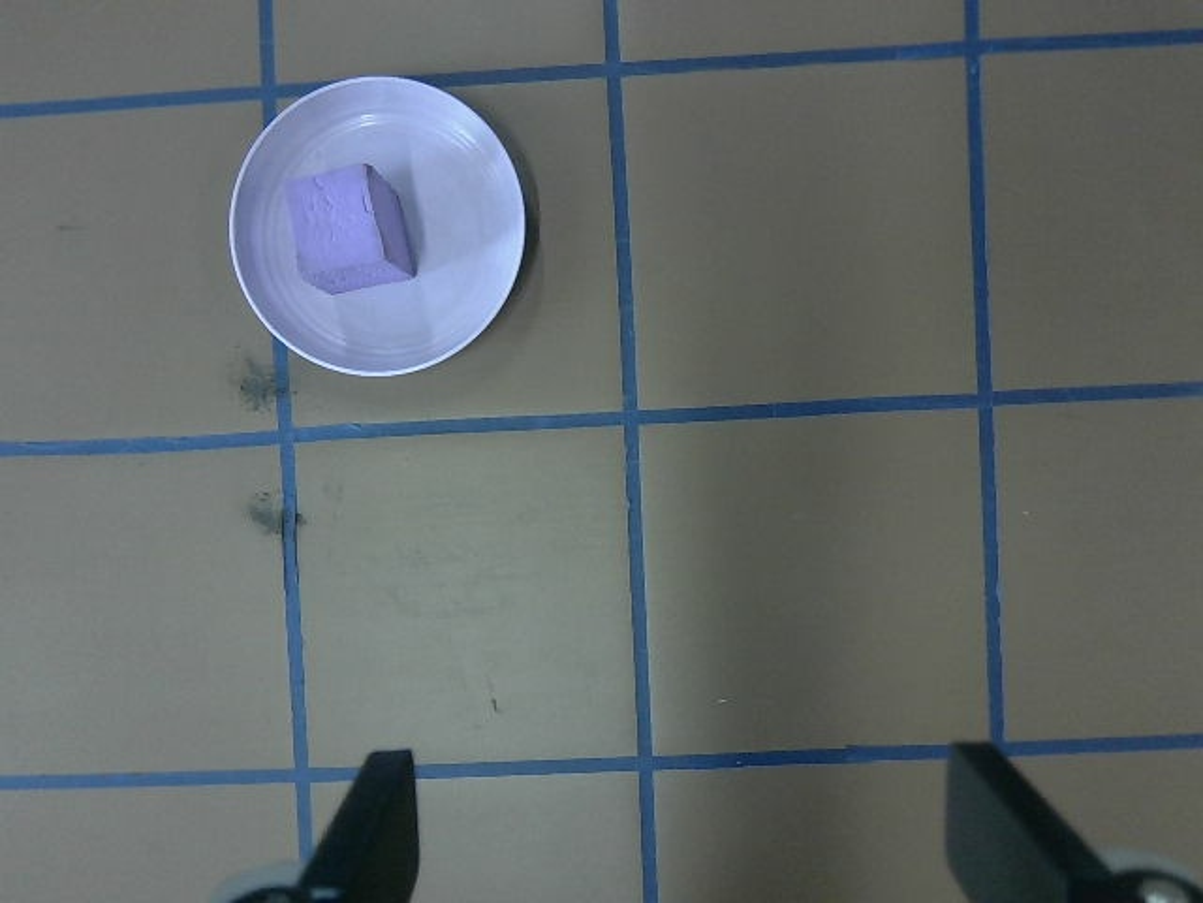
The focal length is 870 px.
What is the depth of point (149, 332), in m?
0.610
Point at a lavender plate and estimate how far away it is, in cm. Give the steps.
Pixel: (459, 253)
Edges: (377, 78), (377, 375)
Size in pixels = 375 - 78 = 297 px
True size: about 19.9 cm
Depth = focal length * true size / size in pixels = 870 * 19.9 / 297 = 58.3 cm
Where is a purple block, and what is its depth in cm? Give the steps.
Pixel: (346, 230)
Edges: (336, 170), (360, 288)
Size in pixels = sqrt((360 - 336)^2 + (288 - 170)^2) = 120 px
True size: about 7.4 cm
Depth = focal length * true size / size in pixels = 870 * 7.4 / 120 = 53.6 cm
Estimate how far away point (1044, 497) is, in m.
0.588
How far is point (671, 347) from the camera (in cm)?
59.7
